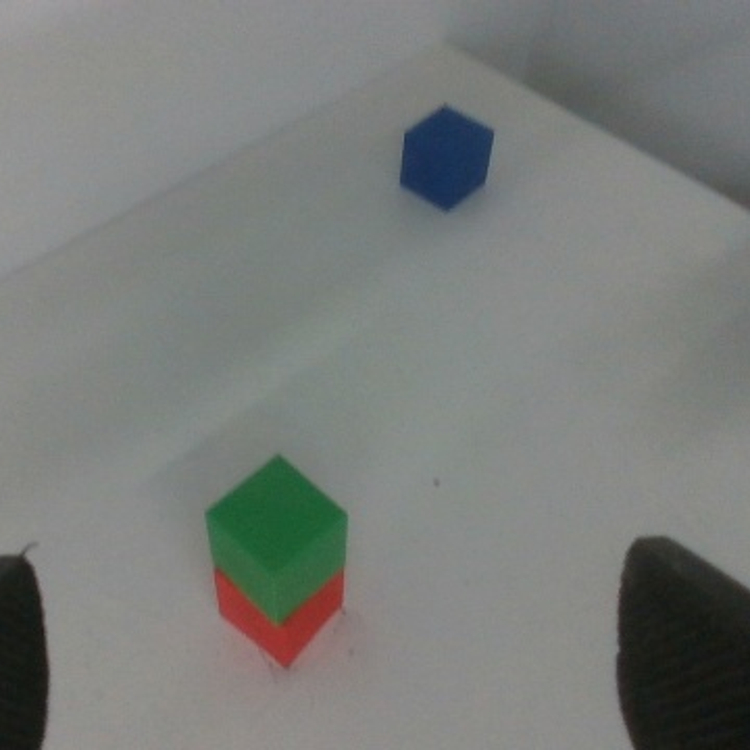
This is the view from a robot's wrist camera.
fingertip-to-green cube distance: 13.5 inches
